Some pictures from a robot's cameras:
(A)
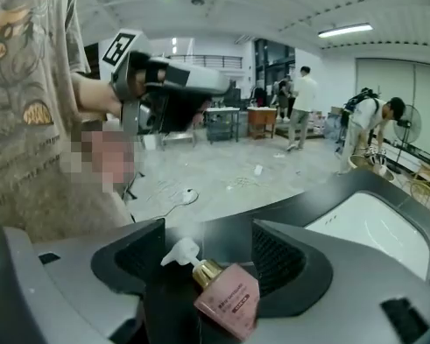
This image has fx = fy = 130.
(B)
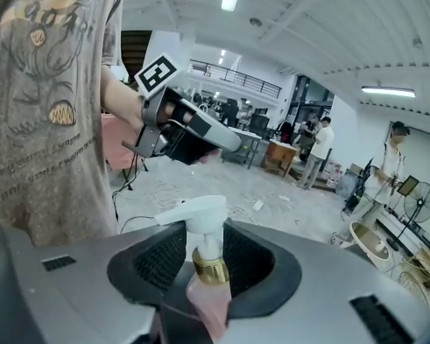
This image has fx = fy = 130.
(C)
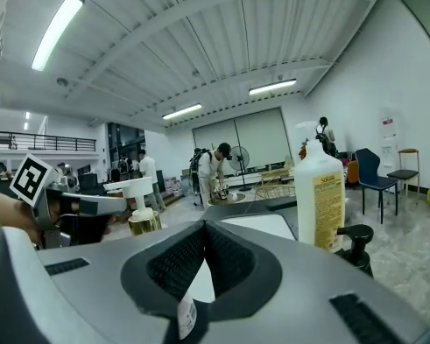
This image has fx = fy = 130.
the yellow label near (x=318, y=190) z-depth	0.22 meters
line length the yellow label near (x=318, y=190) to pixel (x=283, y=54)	3.28 meters
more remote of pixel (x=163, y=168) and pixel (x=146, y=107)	pixel (x=163, y=168)
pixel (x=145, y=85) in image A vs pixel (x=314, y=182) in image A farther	pixel (x=314, y=182) in image A
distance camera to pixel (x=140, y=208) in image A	1.25 meters
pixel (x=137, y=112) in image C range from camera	3.33 meters
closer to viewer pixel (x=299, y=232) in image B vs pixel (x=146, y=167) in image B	pixel (x=299, y=232) in image B
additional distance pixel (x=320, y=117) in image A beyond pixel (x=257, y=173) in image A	1.42 meters
